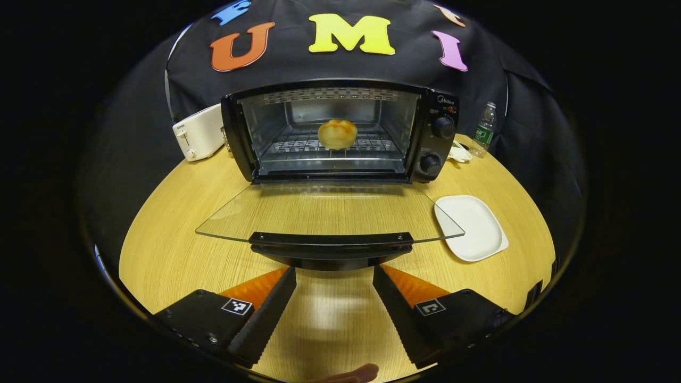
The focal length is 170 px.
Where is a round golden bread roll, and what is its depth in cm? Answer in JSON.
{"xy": [337, 133], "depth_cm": 24.7}
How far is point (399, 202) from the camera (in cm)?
24.4
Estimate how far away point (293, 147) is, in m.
0.298
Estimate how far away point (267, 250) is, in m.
0.122
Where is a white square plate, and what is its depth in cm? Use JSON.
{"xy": [470, 226], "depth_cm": 19.5}
